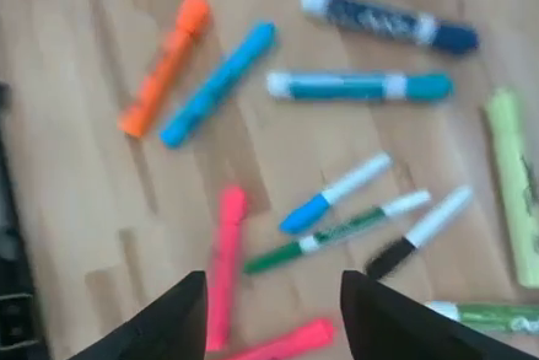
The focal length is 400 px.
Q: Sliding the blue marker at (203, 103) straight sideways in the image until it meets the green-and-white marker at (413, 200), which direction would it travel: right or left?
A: right
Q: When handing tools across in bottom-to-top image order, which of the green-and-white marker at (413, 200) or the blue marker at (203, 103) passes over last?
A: the blue marker
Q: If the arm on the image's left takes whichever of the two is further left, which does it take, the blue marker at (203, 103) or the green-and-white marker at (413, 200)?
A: the blue marker
